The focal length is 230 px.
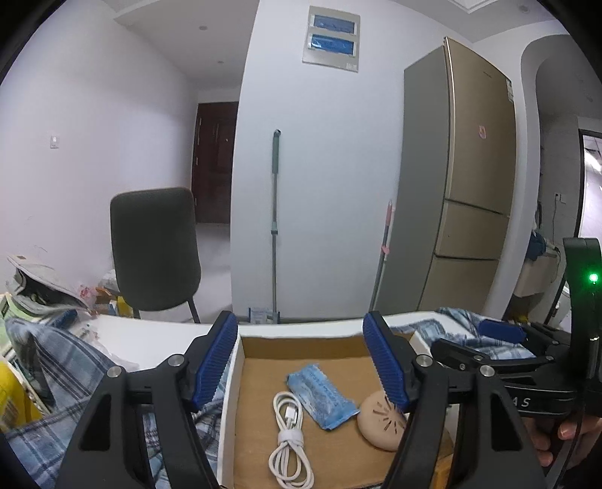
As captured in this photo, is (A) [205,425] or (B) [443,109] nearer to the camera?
(A) [205,425]

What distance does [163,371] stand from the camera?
2.64 inches

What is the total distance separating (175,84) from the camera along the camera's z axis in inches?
86.67

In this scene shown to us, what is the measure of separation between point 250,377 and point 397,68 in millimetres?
1661

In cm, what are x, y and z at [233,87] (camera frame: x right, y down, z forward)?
(-115.0, -285.5, 309.2)

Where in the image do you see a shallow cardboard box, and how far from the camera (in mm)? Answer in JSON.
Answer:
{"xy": [230, 399], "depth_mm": 182}

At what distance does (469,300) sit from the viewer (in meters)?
1.005

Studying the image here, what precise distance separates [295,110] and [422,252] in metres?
0.999

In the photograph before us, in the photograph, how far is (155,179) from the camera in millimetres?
2366

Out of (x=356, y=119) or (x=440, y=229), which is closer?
(x=440, y=229)

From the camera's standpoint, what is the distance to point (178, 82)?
225.2 cm

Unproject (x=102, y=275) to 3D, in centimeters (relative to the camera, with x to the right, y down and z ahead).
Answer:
(-175.4, 19.2, 147.7)

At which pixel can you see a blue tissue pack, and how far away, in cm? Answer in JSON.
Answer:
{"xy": [322, 395], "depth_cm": 20.3}

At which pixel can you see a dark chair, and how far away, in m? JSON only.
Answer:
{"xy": [154, 248], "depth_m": 0.781}

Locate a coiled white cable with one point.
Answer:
[288, 440]

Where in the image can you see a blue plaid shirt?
(57,357)

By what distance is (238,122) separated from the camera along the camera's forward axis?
42.75 inches

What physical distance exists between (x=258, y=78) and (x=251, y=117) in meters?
0.255

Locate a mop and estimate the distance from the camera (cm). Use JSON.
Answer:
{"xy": [275, 226], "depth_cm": 127.9}

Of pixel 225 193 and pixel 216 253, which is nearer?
pixel 216 253

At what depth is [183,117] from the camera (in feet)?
9.085

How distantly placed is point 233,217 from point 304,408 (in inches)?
46.31

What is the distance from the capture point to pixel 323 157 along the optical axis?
3.928 ft
